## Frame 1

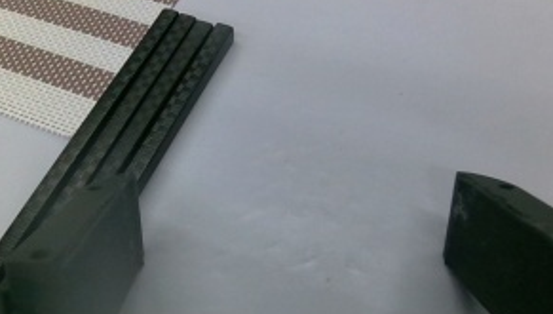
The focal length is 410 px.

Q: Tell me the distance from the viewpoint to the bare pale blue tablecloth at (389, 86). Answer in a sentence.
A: The bare pale blue tablecloth at (389, 86) is at a depth of 13.0 centimeters.
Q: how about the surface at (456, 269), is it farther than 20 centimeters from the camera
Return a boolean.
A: false
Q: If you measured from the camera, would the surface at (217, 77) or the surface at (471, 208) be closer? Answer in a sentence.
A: Of the surface at (217, 77) and the surface at (471, 208), the one in front from the camera's view is the surface at (471, 208).
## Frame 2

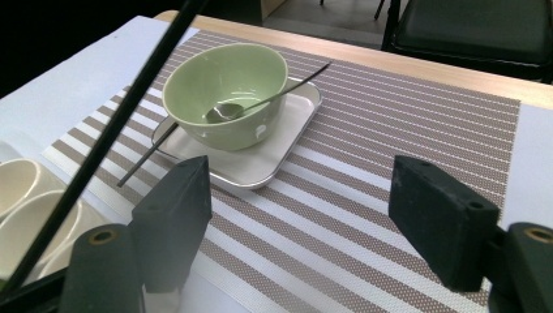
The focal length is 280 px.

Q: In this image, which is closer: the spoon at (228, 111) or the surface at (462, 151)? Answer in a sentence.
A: Of the two, the spoon at (228, 111) and the surface at (462, 151), the one nearest the camera is the surface at (462, 151).
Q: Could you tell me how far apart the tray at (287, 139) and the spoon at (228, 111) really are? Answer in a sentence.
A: The estimated distance from the spoon at (228, 111) to the tray at (287, 139) is 7.0 centimeters.
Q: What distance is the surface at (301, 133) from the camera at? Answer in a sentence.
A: The picture puts the surface at (301, 133) at a depth of 28.7 centimeters.
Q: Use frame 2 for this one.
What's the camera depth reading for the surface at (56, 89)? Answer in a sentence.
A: The camera sees the surface at (56, 89) at a depth of 42.1 centimeters.
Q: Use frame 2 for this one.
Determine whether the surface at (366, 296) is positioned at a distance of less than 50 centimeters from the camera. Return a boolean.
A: true
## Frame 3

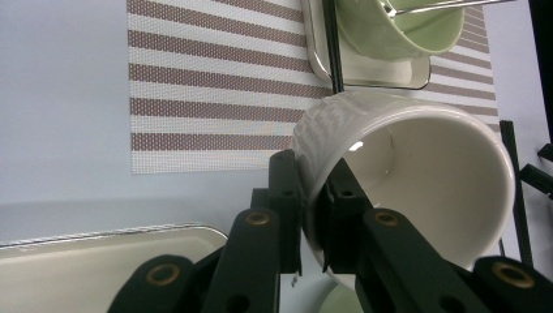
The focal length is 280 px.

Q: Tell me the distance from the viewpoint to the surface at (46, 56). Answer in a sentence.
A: Looking through the camera, the surface at (46, 56) is about 16.1 centimeters away.
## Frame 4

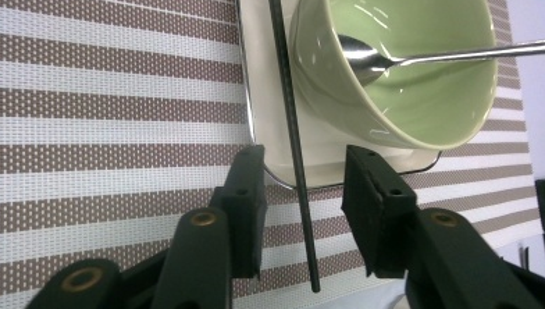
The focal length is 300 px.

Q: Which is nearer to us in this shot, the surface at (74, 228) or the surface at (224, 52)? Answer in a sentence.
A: Between the surface at (74, 228) and the surface at (224, 52), the one closer to the camera is the surface at (74, 228).
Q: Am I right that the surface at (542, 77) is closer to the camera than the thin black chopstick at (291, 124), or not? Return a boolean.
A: false
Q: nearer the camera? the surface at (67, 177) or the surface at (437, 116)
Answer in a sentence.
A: Comparing the surface at (67, 177) with the surface at (437, 116), the nearer to the camera is the surface at (67, 177).
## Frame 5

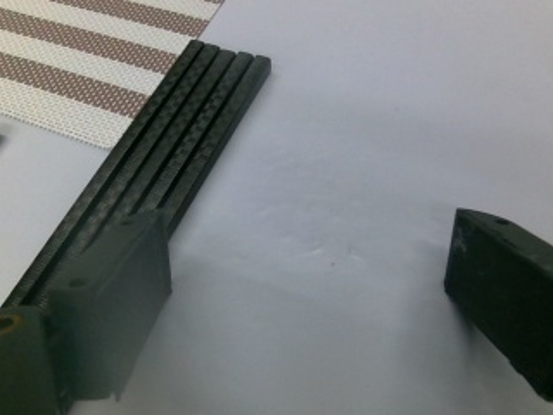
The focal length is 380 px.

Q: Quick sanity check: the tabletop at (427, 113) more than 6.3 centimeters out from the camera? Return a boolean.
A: true
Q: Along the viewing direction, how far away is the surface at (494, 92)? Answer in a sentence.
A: Relative to the camera, the surface at (494, 92) sits at a depth of 13.4 centimeters.
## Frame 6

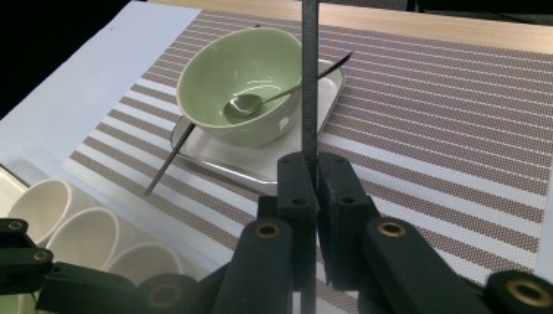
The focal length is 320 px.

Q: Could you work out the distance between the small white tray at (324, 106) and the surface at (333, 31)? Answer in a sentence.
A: A string stretched from the small white tray at (324, 106) to the surface at (333, 31) would measure 12.0 centimeters.
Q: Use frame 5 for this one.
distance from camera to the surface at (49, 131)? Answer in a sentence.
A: The distance from the camera to the surface at (49, 131) comes out to 12.8 centimeters.
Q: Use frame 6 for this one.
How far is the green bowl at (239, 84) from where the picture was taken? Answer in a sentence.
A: As far as I can tell, the green bowl at (239, 84) is 33.8 centimeters from the camera.
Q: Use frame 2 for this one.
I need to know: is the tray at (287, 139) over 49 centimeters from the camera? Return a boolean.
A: false
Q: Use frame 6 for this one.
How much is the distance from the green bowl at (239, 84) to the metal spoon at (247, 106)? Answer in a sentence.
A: The distance of the green bowl at (239, 84) from the metal spoon at (247, 106) is about 3.6 centimeters.
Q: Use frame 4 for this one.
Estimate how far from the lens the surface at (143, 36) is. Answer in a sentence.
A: The depth of the surface at (143, 36) is 14.6 centimeters.
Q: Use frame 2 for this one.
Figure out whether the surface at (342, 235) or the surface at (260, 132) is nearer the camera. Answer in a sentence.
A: The nearer to the camera, of the surface at (260, 132) and the surface at (342, 235), is the surface at (342, 235).
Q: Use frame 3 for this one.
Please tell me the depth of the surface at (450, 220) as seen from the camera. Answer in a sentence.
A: The camera sees the surface at (450, 220) at a depth of 13.2 centimeters.
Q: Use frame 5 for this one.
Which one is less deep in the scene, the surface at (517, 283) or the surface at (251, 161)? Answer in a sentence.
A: Comparing the surface at (517, 283) with the surface at (251, 161), the nearer to the camera is the surface at (517, 283).
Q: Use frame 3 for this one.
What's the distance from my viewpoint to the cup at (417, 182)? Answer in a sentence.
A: The camera sees the cup at (417, 182) at a depth of 15.7 centimeters.
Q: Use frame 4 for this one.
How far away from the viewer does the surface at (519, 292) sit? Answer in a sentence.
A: The range from the camera to the surface at (519, 292) is 5.0 centimeters.
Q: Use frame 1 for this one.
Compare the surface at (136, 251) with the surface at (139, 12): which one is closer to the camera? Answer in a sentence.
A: Comparing the surface at (136, 251) and the surface at (139, 12), the smaller distance from the camera belongs to the surface at (136, 251).
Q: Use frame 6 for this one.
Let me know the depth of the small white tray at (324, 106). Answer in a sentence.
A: The distance from the camera to the small white tray at (324, 106) is 31.9 centimeters.
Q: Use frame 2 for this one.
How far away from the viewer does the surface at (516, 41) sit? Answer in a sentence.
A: From where the picture was taken, the surface at (516, 41) is about 71.6 centimeters away.
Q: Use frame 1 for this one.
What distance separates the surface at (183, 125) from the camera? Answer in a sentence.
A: Looking through the camera, the surface at (183, 125) is about 12.0 centimeters away.
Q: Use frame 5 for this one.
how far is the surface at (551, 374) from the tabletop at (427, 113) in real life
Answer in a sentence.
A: The segment joining the tabletop at (427, 113) and the surface at (551, 374) has a length of 9.1 centimeters.
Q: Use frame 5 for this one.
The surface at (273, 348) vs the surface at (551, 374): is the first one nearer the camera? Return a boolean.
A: false
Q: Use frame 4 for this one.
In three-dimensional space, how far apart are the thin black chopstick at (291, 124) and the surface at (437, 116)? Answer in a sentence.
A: The 3D distance between the thin black chopstick at (291, 124) and the surface at (437, 116) comes to 8.8 centimeters.
